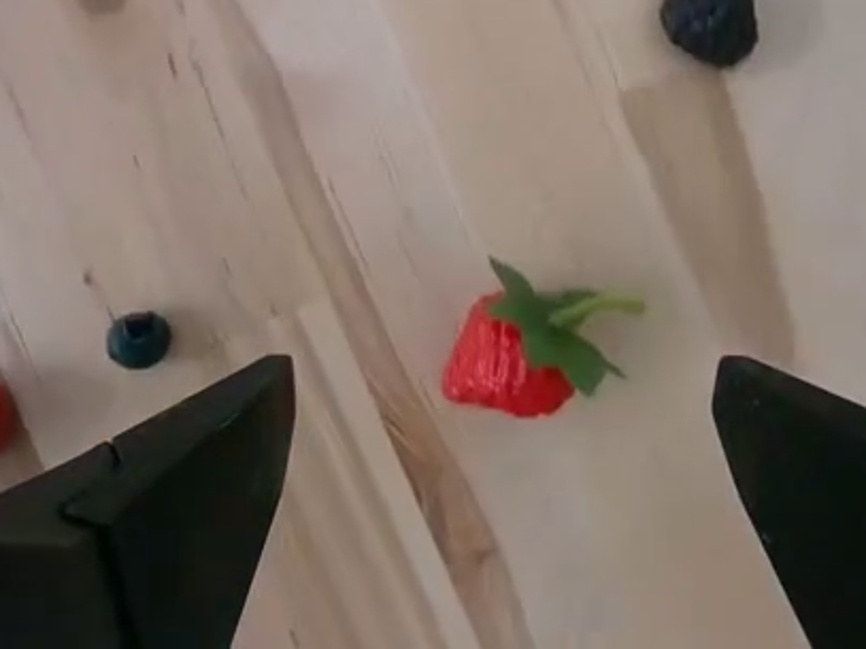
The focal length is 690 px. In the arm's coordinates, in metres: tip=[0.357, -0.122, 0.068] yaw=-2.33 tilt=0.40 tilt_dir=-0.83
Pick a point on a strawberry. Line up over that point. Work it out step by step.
Strawberry: at (518, 352)
Spot straight below the gripper: (494, 363)
Error right in the image: about 0.004 m
Error up in the image: about 0.003 m
Image right, in the arm's axes = (cos(yaw), sin(yaw)) = (cos(-2.33), sin(-2.33)) = (-0.688, -0.725)
Image up, in the arm's axes = (-sin(yaw), cos(yaw)) = (0.725, -0.688)
Move = error right * image right + error up * image up = 0.004 * (-0.688, -0.725) + 0.003 * (0.725, -0.688) = (-0.001, -0.005) m
Goal = tip + move = (0.357, -0.122) + (-0.001, -0.005) = (0.356, -0.127) m
Distance to move = sqrt((-0.001)^2 + (-0.005)^2) = 0.005 m
Lined up already (within 0.02 m)? 0.005 < 0.02, so yes
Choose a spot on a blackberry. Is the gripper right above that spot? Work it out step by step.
Blackberry: at (709, 15)
Spot straight below the gripper: (494, 363)
Error right in the image: about 0.056 m
Error up in the image: about 0.088 m
Image right, in the arm's axes = (cos(yaw), sin(yaw)) = (cos(-2.33), sin(-2.33)) = (-0.688, -0.725)
Image up, in the arm's axes = (-sin(yaw), cos(yaw)) = (0.725, -0.688)
Move = error right * image right + error up * image up = 0.056 * (-0.688, -0.725) + 0.088 * (0.725, -0.688) = (0.025, -0.101) m
Goal = tip + move = (0.357, -0.122) + (0.025, -0.101) = (0.382, -0.223) m
Distance to move = sqrt(0.025^2 + (-0.101)^2) = 0.104 m
Lined up (within 0.02 m)? 0.104 >= 0.02, so no
